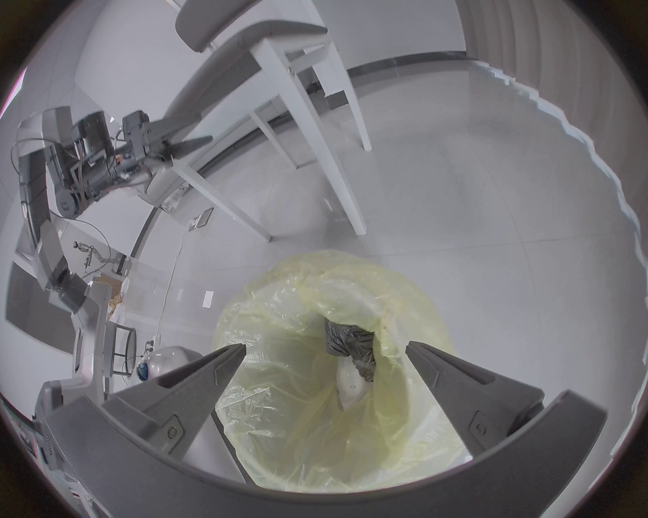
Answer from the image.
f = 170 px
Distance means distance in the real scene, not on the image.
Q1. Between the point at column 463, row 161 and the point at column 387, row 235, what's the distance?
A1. About 43 centimeters apart.

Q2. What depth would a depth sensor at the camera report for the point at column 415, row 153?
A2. That's 58 centimeters.

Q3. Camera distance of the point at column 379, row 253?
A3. Around 46 centimeters.

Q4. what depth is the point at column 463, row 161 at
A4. Around 47 centimeters.

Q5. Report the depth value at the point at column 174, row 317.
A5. I'd say 76 centimeters.

